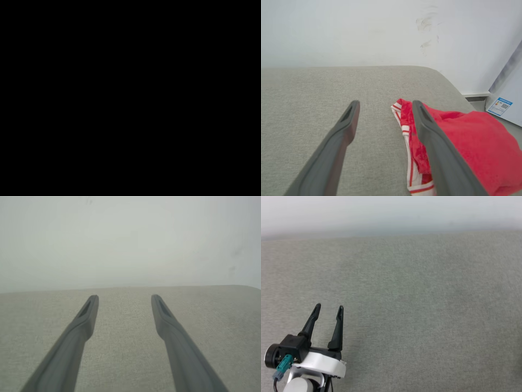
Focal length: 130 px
Question: What's the depth to the garment at (472, 147) (inches)? Use a full sentence.
Answer: The image puts the garment at (472, 147) at a depth of 7.2 inches.

Question: Compute the depth of the surface at (462, 174) in camera coordinates. Use inches. Use a full sentence.
Answer: The surface at (462, 174) sits 2.3 inches from the camera.

Question: In this picture, how far from the camera is the surface at (505, 180) (inches)? Use a full sentence.
Answer: From the viewpoint of this photo, the surface at (505, 180) is 6.2 inches away.

Question: Distance of the garment at (472, 147) relative to the surface at (372, 60) (inches)? Use a full sentence.
Answer: The distance of the surface at (372, 60) from the garment at (472, 147) is about 19.8 inches.

Question: Report the depth value at the surface at (327, 158). Use inches. Use a full sentence.
Answer: Measured from the camera, the surface at (327, 158) is 2.5 inches away.

Question: which is deeper the surface at (312, 16) or the surface at (372, 60)
Use a full sentence.
Answer: Of the two, the surface at (312, 16) and the surface at (372, 60), the farther is the surface at (372, 60).

